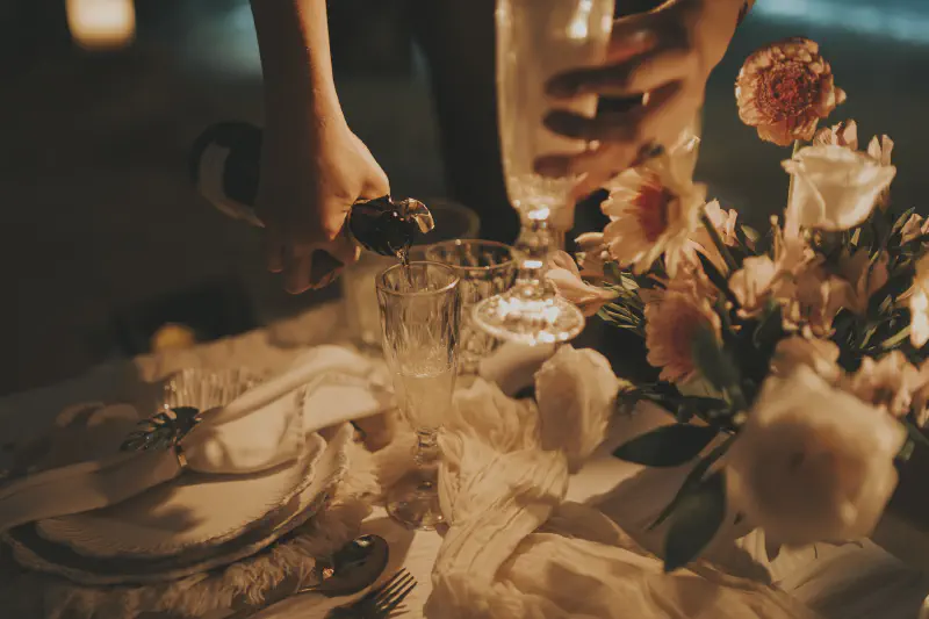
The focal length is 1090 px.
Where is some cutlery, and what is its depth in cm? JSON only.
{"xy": [339, 573], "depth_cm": 70.2}
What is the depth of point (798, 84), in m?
0.68
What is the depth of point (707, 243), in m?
0.67
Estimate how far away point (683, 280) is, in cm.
64.1
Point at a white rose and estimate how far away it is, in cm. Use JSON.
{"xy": [814, 462], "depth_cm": 52.9}
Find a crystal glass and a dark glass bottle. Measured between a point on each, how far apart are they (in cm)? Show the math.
Crystal glass: at (419, 373), depth ≈ 78.6 cm
Dark glass bottle: at (242, 175), depth ≈ 84.2 cm
Gap across the image ≈ 20.3 cm
Depth gap = 84.2 - 78.6 = 5.6 cm
Distance = √(gap across the image² + depth gap²) = √(20.3² + 5.6²) = 21.1 cm
